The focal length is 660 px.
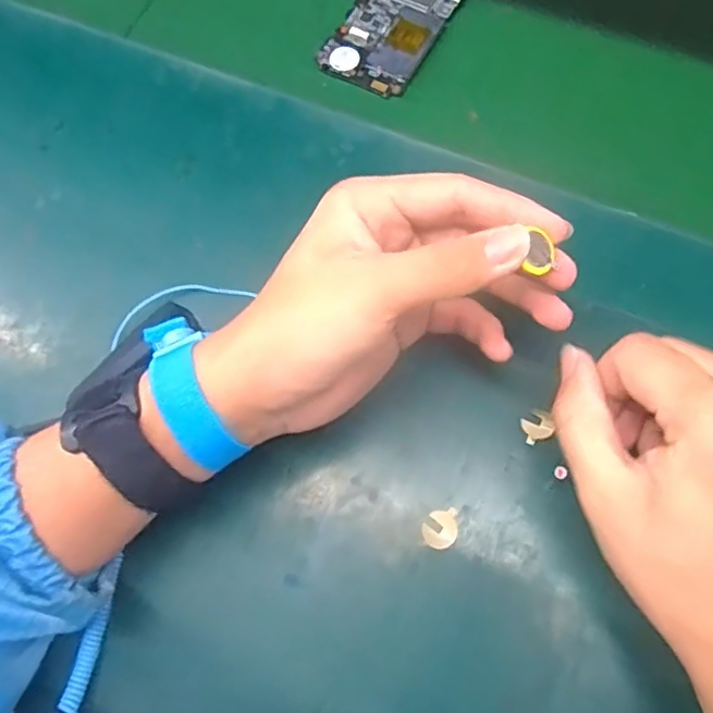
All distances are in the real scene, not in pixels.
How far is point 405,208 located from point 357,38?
0.23 meters

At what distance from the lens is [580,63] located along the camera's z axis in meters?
0.41

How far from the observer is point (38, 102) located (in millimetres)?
430

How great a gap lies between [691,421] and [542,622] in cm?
14.1

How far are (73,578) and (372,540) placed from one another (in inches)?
5.23

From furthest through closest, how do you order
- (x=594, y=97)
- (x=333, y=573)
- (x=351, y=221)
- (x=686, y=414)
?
(x=594, y=97)
(x=333, y=573)
(x=351, y=221)
(x=686, y=414)

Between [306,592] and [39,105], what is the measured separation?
0.34m

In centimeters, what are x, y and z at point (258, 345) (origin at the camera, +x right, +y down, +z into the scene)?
(-3.8, -0.5, 26.4)

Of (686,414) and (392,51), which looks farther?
(392,51)

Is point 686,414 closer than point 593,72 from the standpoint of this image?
Yes

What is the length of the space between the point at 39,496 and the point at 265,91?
271 mm

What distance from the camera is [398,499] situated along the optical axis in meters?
0.34

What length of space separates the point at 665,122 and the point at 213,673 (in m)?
0.41

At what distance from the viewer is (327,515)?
13.35 inches

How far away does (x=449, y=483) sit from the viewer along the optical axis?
336 millimetres

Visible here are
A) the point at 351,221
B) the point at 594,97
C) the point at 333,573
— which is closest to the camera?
the point at 351,221

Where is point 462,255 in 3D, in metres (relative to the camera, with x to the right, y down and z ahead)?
(0.041, -0.039, 0.248)

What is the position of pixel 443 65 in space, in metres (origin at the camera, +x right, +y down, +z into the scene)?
(0.059, -0.195, 0.424)

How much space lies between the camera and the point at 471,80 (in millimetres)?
419

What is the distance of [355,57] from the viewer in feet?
1.43

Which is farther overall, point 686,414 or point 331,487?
point 331,487

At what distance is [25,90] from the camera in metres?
0.43

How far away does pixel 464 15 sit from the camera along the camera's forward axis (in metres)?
0.43
